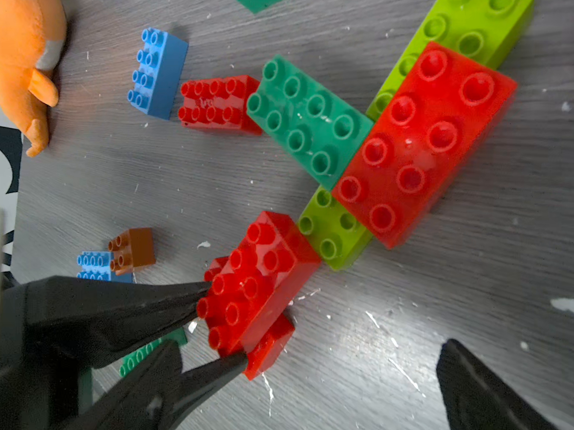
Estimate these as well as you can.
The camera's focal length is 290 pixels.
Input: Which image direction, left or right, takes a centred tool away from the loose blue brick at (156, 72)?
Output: right
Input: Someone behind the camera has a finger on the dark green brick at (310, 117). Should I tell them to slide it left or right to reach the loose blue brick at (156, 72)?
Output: left
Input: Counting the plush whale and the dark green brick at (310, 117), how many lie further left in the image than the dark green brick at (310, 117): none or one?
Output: one
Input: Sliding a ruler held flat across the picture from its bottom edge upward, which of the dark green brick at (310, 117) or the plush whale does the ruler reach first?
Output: the dark green brick
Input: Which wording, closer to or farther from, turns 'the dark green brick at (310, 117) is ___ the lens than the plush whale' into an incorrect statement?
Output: farther from
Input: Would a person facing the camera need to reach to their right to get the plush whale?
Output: yes
